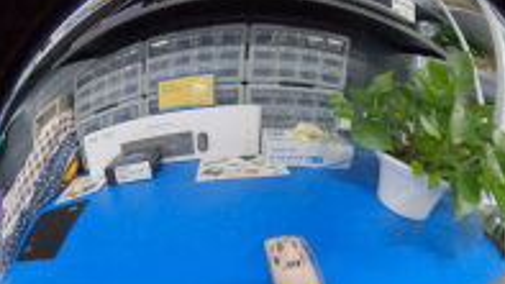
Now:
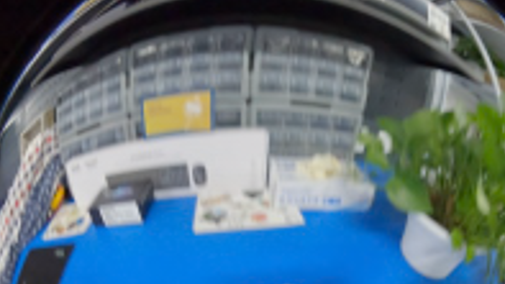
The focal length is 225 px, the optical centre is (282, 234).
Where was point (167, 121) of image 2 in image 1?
[177, 97]
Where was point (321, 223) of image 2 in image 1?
[306, 177]
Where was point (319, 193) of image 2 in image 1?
[303, 152]
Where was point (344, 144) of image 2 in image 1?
[327, 117]
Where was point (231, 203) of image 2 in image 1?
[229, 163]
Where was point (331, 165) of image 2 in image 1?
[314, 130]
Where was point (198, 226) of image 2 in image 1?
[200, 179]
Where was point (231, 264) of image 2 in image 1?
[227, 200]
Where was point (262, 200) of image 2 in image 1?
[255, 161]
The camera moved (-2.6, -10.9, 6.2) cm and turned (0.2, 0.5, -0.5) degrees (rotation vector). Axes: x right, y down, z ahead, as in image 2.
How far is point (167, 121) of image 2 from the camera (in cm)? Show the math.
In image 1: (177, 97)
Lens distortion: too large to triangulate
Depth ≈ 36.2 cm
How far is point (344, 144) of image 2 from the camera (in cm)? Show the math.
In image 1: (327, 117)
Lens distortion: too large to triangulate
Depth ≈ 54.8 cm
